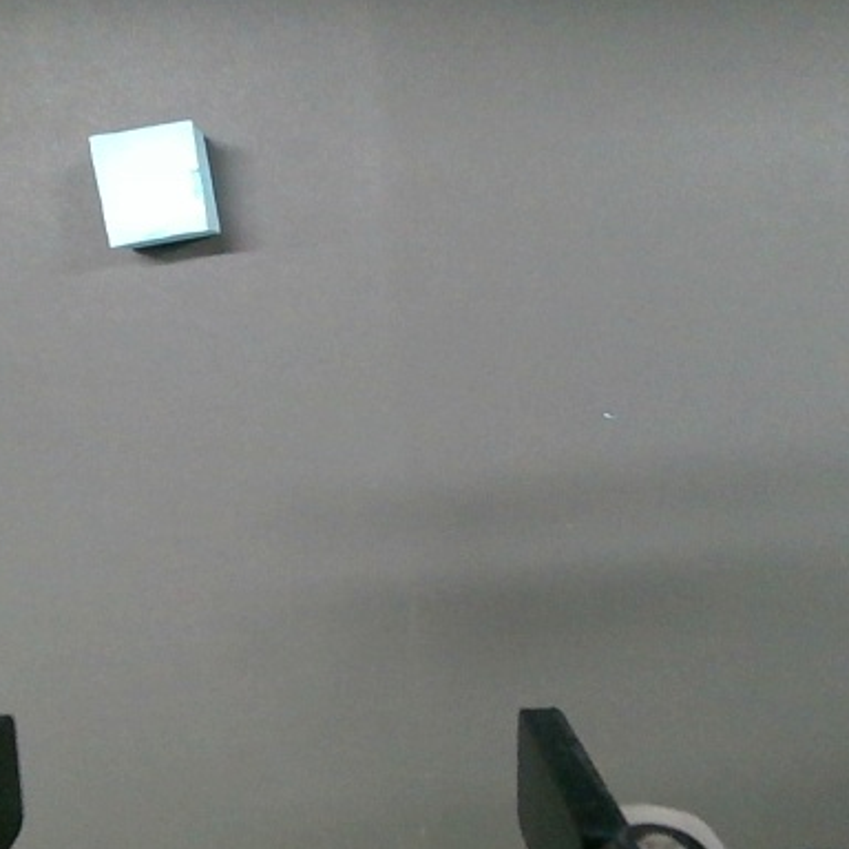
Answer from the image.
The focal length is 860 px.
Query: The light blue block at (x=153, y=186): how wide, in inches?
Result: 2.5 inches
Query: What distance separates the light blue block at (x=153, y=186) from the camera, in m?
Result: 0.485 meters
